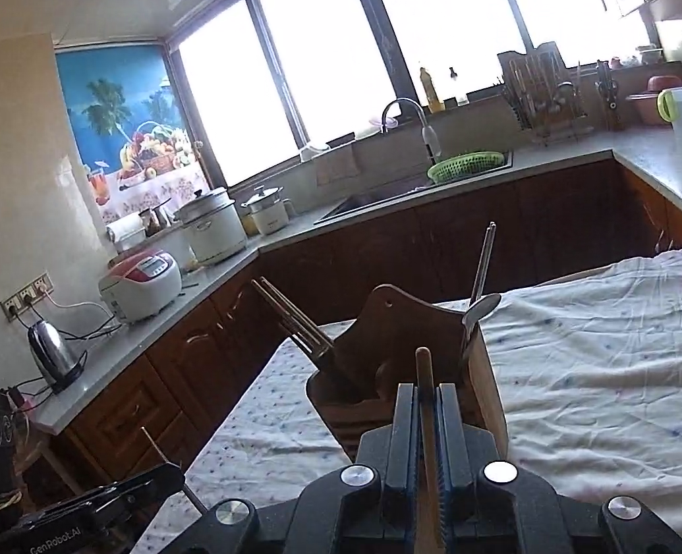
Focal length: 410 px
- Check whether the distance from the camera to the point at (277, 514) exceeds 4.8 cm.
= yes
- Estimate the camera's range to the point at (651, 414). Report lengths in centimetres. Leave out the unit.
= 27.7
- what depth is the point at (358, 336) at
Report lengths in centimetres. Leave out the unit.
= 36.8
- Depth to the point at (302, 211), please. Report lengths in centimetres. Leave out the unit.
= 215.0
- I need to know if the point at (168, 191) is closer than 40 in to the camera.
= no
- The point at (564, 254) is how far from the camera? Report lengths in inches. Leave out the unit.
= 48.0
